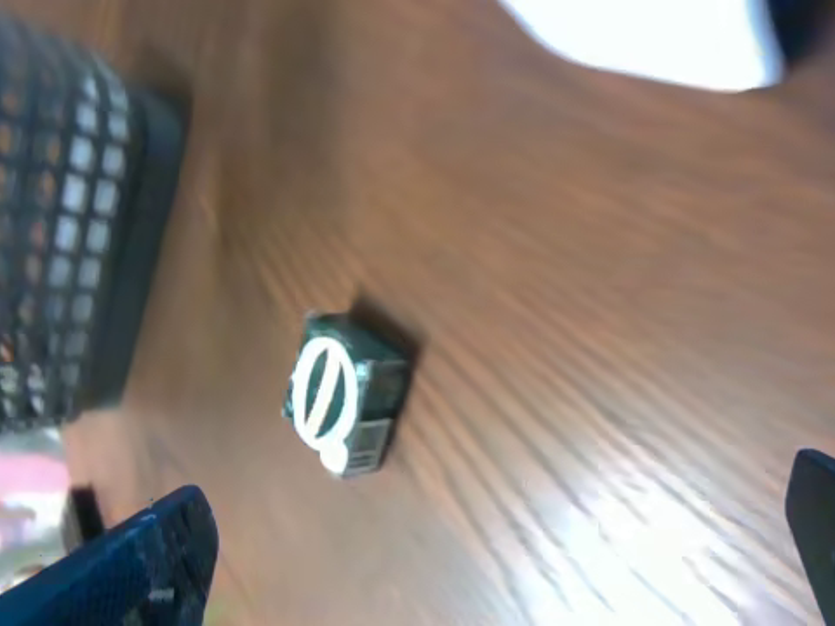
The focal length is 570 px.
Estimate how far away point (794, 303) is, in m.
0.163
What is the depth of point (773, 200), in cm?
16.8
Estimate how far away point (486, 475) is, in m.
0.239
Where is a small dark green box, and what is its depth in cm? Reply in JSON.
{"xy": [350, 381], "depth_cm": 27.0}
